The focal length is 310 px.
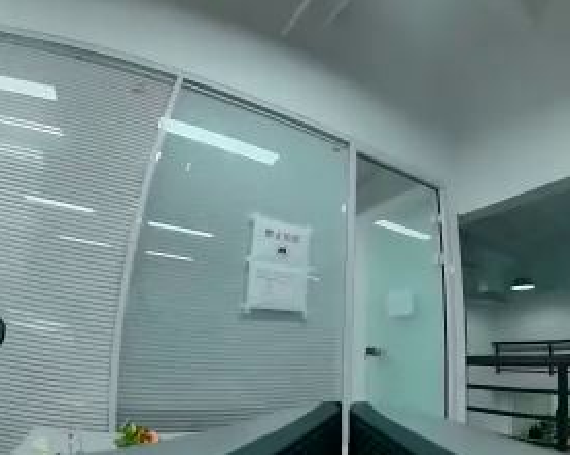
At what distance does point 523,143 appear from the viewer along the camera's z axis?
1825 mm

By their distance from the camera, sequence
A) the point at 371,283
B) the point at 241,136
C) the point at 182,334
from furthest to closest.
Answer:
the point at 371,283 → the point at 241,136 → the point at 182,334

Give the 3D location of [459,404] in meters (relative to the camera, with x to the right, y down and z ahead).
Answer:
(1.172, 1.232, 1.722)

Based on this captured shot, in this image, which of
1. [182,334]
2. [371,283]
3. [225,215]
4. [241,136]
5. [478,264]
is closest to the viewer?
[182,334]

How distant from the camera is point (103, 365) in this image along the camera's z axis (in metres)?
1.14

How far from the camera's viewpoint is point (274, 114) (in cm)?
177.4

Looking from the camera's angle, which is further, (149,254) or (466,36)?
(466,36)

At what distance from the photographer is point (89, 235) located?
1.25m

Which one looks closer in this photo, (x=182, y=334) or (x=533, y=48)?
(x=182, y=334)

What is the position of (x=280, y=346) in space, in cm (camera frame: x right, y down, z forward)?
(-3.2, 56.9, 144.1)

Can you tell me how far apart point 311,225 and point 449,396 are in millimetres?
1497

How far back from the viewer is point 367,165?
2037 mm

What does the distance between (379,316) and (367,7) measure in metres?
2.55

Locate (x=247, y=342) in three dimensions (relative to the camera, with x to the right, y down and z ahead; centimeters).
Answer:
(-18.1, 52.4, 139.0)

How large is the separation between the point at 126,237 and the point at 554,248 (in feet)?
19.40

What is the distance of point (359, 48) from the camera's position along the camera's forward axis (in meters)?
2.27

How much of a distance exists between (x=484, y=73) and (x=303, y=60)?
1.61m

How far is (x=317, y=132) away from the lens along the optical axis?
6.154ft

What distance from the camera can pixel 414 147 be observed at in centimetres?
223.1

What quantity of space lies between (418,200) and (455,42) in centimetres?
146.8

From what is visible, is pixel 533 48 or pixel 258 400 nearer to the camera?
pixel 258 400

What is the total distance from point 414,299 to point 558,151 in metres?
1.52

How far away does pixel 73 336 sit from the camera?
112.2cm
